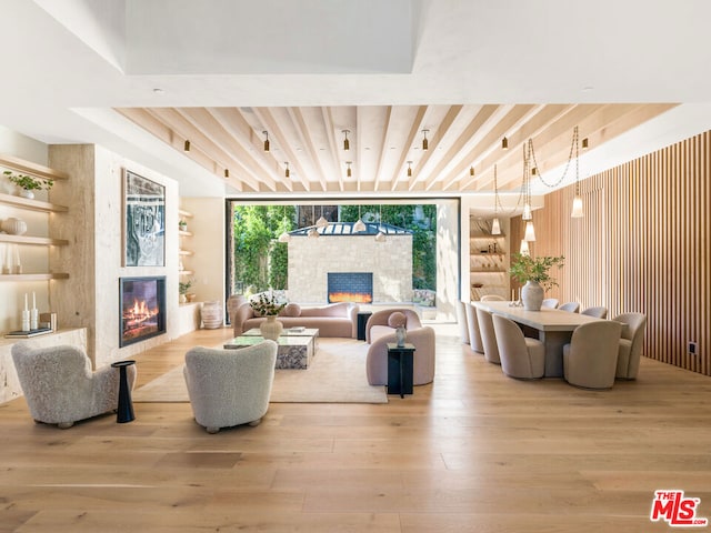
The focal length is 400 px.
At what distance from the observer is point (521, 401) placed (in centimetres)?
402

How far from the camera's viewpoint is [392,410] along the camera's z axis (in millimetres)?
3773

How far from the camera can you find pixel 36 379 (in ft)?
11.0

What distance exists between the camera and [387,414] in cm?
366

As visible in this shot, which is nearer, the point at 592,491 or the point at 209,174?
the point at 592,491

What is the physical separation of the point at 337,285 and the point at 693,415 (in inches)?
363

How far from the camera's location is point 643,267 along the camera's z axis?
596 cm

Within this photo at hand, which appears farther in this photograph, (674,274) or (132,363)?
(674,274)

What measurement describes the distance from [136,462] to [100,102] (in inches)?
127

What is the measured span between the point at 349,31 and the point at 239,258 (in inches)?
508

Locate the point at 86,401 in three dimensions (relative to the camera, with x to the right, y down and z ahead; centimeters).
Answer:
(-233, 117, 348)

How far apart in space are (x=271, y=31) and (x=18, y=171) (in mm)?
3673

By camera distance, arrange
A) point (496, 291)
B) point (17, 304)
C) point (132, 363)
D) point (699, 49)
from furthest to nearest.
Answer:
point (496, 291) → point (17, 304) → point (132, 363) → point (699, 49)

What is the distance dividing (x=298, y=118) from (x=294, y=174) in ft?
10.7

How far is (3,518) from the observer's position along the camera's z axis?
220 cm

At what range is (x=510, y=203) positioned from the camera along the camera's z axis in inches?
364

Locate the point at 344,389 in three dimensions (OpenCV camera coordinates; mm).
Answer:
(-115, 1333, 4379)

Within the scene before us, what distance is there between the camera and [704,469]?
106 inches

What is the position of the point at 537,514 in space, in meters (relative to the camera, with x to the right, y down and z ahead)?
(0.99, 1.36, 2.20)

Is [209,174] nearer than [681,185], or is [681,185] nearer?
[681,185]

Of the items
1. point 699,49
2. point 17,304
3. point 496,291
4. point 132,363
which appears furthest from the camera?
point 496,291

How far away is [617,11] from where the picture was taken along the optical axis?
8.11 feet

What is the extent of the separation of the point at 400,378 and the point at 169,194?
18.5 feet
